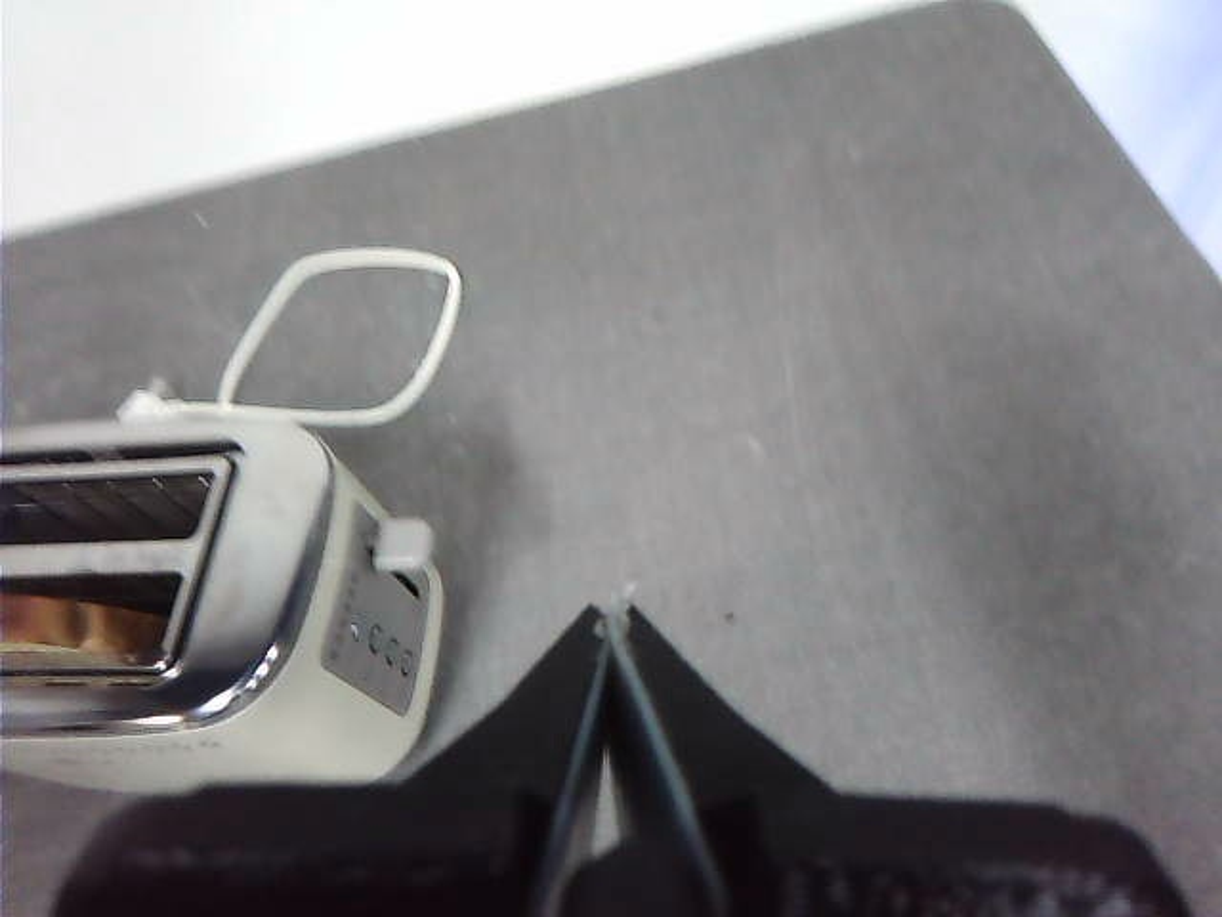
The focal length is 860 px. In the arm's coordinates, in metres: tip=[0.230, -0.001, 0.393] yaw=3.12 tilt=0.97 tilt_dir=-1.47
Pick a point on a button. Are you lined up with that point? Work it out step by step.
Button: pixel (403, 543)
Spot straight below the gripper: (745, 911)
Gap right in the image ≈ -0.151 m
Gap up in the image ≈ 0.147 m
Image right, in the arm's axes = (cos(yaw), sin(yaw)) = (cos(3.12), sin(3.12)) = (-1.000, 0.022)
Image up, in the arm's axes = (-sin(yaw), cos(yaw)) = (-0.022, -1.000)
Move = gap right × image right + gap up × image up = -0.151 × (-1.000, 0.022) + 0.147 × (-0.022, -1.000) = (0.148, -0.150) m
New position = tip + move = (0.230, -0.001) + (0.148, -0.150) = (0.378, -0.151) m
Length of the move = √(0.148² + (-0.150)²) = 0.211 m
Lined up (within 0.02 m)? 0.211 ≥ 0.02, so no
